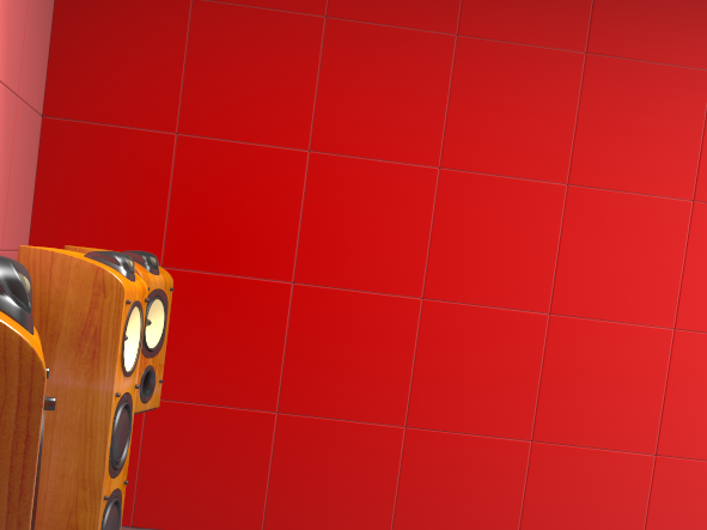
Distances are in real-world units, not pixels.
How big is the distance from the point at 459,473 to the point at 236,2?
6.48 ft

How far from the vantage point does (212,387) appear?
13.1ft

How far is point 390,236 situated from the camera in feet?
13.4

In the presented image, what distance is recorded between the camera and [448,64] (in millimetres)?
4092

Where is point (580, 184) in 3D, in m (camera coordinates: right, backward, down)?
(0.87, -4.17, -0.30)

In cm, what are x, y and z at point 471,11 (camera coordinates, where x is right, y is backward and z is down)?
(44, -410, -95)

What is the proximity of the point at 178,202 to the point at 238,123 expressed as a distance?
370mm

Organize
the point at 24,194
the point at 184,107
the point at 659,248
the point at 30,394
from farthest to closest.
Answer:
the point at 659,248
the point at 184,107
the point at 24,194
the point at 30,394

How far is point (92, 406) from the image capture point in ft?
6.90

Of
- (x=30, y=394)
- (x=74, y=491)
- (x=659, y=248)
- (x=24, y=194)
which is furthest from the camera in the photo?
(x=659, y=248)

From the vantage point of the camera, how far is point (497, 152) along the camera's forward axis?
13.5 feet

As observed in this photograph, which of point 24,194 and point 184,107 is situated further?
point 184,107

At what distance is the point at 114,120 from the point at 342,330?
1.16 metres

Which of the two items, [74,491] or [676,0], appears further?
[676,0]

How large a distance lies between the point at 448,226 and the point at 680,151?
3.10 feet

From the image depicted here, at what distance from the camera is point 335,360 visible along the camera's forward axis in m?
4.04

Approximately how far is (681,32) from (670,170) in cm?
52

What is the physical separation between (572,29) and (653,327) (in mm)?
1184

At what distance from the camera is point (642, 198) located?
4.20 m

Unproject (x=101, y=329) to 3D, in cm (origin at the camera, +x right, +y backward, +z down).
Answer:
(-51, -211, 13)

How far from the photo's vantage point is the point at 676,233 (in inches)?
166

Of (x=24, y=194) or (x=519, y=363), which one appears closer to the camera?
(x=24, y=194)

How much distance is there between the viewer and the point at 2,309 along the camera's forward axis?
752 mm
